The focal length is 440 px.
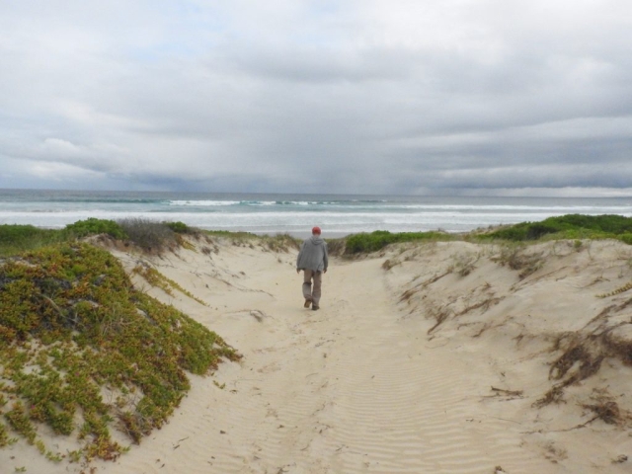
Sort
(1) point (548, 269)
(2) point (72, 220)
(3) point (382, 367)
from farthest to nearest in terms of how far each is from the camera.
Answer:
(2) point (72, 220) > (1) point (548, 269) > (3) point (382, 367)

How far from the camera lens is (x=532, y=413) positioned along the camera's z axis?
15.5 feet

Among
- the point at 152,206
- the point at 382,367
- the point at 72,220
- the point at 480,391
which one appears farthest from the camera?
the point at 152,206

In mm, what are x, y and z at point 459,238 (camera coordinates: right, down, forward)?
(7176, 74, 21906)

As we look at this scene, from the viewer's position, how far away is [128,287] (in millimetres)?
6707

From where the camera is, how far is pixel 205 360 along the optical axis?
21.5 ft

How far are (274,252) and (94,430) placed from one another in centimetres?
2084

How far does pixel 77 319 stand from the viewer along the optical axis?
5285 millimetres

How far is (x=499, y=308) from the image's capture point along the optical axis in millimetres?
7984

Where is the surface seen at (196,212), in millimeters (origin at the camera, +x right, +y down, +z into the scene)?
(-14746, -2974, 53906)

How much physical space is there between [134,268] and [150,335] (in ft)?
10.8

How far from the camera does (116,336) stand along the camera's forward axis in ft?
17.8

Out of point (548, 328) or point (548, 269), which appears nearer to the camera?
point (548, 328)

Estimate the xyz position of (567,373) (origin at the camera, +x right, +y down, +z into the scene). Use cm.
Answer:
(295, 161, 516)

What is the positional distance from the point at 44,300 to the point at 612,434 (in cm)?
604

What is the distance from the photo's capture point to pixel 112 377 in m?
4.84

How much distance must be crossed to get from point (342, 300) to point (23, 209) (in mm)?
49942

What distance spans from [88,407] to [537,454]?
4.27 m

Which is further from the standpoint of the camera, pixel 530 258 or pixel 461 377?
pixel 530 258

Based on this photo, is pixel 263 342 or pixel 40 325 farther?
pixel 263 342

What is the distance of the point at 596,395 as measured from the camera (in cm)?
443

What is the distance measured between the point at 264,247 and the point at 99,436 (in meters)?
20.7

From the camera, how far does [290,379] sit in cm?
674
